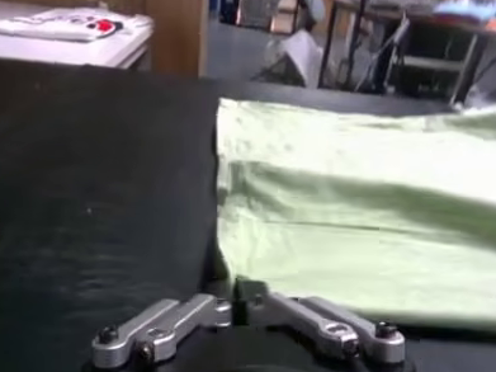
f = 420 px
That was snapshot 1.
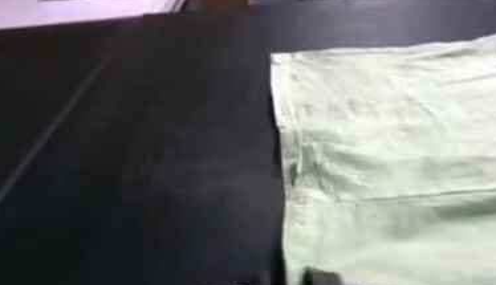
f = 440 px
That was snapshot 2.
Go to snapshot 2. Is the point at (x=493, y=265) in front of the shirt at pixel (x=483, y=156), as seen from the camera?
Yes
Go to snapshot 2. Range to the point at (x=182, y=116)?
16 inches
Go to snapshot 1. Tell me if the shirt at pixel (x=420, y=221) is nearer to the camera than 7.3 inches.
No
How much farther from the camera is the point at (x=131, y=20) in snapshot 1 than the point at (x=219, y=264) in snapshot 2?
27 inches
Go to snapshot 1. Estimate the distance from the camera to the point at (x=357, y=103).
23 inches
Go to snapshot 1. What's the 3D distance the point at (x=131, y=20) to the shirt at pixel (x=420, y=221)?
34 inches
